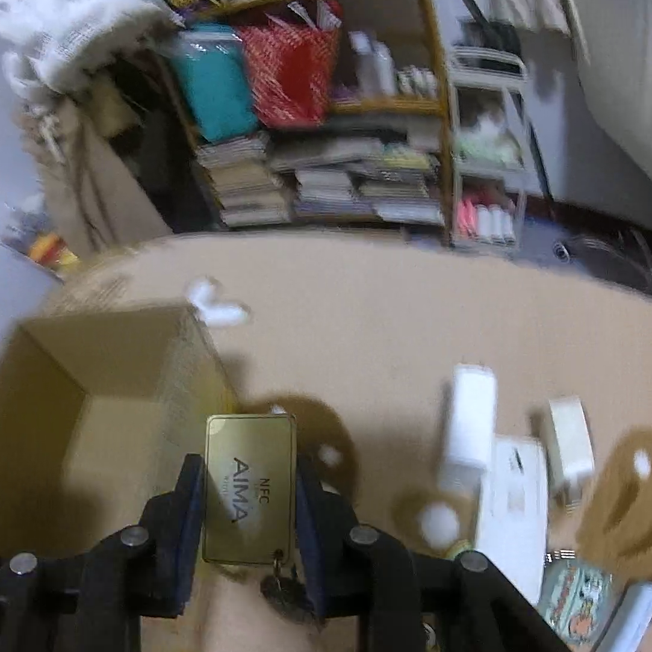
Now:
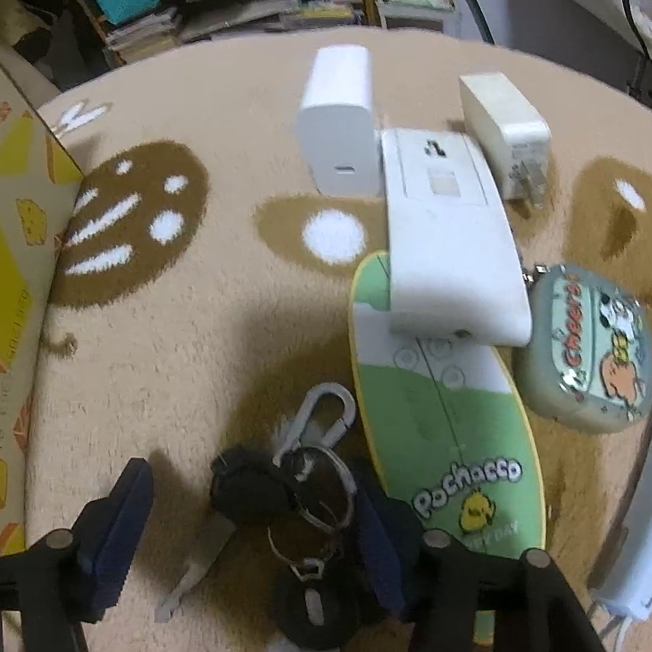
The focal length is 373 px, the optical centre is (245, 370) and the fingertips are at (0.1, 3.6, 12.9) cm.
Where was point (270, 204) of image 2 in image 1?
[402, 494]
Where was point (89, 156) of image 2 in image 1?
[240, 378]
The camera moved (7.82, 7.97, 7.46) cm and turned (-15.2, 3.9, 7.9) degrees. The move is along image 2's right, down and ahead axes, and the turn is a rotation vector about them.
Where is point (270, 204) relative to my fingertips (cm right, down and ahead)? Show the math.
Same point in image 1: (402, 494)
Lens distortion: too large to triangulate
Estimated depth ≈ 15.1 cm
Right of the camera ≈ 1.1 cm
Down from the camera ≈ -7.3 cm
Offset = (right, down, depth) - fingertips = (1.1, -7.3, 15.1) - (0.1, 3.6, 12.9) = (1.0, -10.9, 2.2) cm
Would the fingertips close on that exact spot? no
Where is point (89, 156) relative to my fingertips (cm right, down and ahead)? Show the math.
Same point in image 1: (240, 378)
Lens distortion: too large to triangulate
Estimated depth ≈ 20.8 cm
Right of the camera ≈ -10.7 cm
Down from the camera ≈ -14.7 cm
Offset = (right, down, depth) - fingertips = (-10.7, -14.7, 20.8) - (0.1, 3.6, 12.9) = (-10.8, -18.3, 7.9) cm
Would the fingertips close on that exact spot? no
